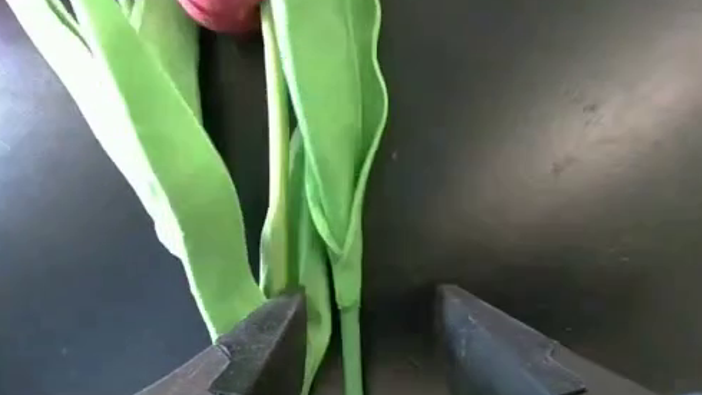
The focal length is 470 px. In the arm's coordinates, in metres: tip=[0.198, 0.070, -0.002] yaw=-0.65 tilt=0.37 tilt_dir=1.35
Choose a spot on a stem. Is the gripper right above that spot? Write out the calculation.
Stem: pixel (348, 312)
Spot straight below the gripper: (378, 305)
Offset right in the image: about -0.007 m
Offset up in the image: about -0.001 m
Image right, in the arm's axes = (cos(yaw), sin(yaw)) = (cos(-0.65), sin(-0.65)) = (0.796, -0.605)
Image up, in the arm's axes = (-sin(yaw), cos(yaw)) = (0.605, 0.796)
Move = offset right * image right + offset up * image up = -0.007 * (0.796, -0.605) + (-0.001) * (0.605, 0.796) = (-0.006, 0.003) m
Goal = tip + move = (0.198, 0.070) + (-0.006, 0.003) = (0.192, 0.073) m
Distance to move = sqrt((-0.006)^2 + 0.003^2) = 0.007 m
Lined up (within 0.02 m)? 0.007 < 0.02, so yes
